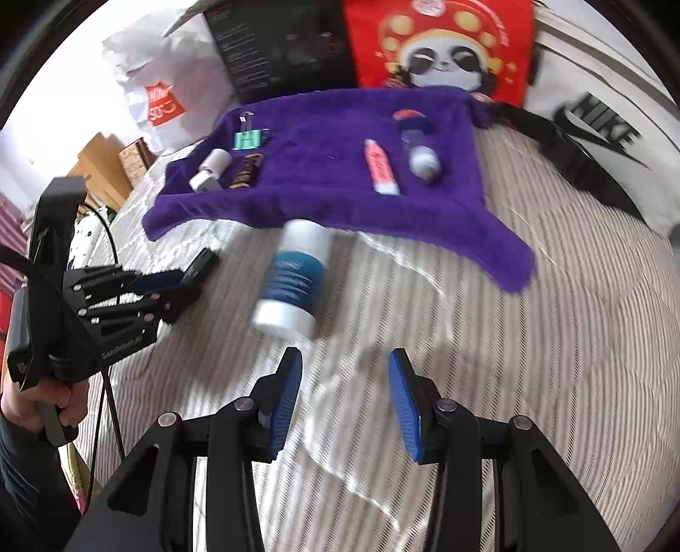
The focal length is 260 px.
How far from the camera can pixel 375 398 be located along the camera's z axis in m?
0.142

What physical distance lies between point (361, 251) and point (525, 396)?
0.500 ft

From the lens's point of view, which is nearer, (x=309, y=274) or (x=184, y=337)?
(x=309, y=274)

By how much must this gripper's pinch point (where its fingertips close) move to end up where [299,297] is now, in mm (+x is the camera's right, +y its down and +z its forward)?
(-28, -31, 20)

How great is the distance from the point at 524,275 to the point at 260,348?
0.598 ft

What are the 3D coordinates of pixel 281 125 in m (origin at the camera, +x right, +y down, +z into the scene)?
(-0.089, -0.227, 0.304)

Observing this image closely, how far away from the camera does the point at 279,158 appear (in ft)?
0.861

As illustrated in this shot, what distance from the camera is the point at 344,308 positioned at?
0.173 meters

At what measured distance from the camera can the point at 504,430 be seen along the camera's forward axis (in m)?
0.065

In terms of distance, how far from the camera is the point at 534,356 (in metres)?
0.131

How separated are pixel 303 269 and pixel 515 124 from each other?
0.321m

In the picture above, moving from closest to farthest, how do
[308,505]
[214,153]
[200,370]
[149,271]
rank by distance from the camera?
[308,505] → [200,370] → [149,271] → [214,153]

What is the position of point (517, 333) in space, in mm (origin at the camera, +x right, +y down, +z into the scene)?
(111, 29, 140)

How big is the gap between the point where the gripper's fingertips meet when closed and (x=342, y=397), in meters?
0.033

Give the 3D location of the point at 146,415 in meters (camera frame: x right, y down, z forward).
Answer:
(-0.173, 0.111, 0.157)

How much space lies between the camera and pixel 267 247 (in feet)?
0.689

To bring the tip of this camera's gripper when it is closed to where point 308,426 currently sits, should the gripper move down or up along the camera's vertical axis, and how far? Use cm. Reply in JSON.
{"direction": "down", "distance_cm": 4.6}

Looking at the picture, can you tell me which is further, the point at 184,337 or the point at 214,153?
the point at 214,153

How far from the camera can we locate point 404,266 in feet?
0.583

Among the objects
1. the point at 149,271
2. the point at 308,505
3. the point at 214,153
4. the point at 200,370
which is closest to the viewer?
the point at 308,505

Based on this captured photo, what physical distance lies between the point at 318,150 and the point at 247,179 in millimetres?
83

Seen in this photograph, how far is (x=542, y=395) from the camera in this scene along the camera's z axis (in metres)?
0.119

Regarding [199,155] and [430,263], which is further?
[199,155]

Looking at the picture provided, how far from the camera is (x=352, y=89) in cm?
26.2

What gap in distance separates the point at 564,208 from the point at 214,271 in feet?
1.090

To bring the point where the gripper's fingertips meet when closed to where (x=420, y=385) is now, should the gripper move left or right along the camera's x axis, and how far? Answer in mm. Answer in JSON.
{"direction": "right", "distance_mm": 26}

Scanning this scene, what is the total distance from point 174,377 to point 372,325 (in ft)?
0.533
